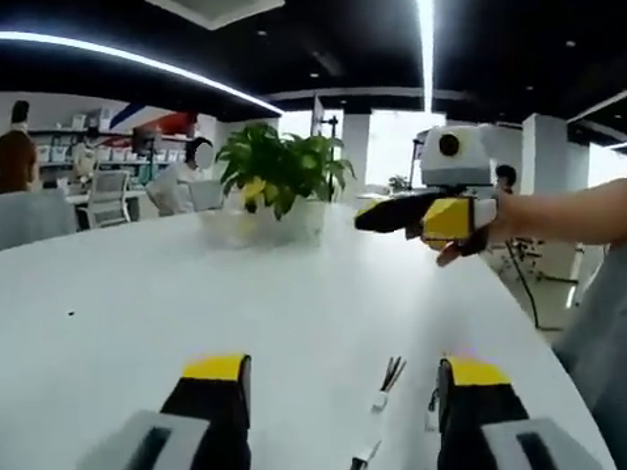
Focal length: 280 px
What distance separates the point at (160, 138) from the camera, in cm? approx. 380.7 centimetres
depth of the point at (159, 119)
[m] approx. 5.128 metres
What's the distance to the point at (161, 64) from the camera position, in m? approx. 3.279 metres
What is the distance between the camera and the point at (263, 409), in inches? approx. 7.2 inches
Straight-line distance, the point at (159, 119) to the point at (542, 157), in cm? approx. 784.3 centimetres
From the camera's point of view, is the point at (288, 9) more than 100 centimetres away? yes
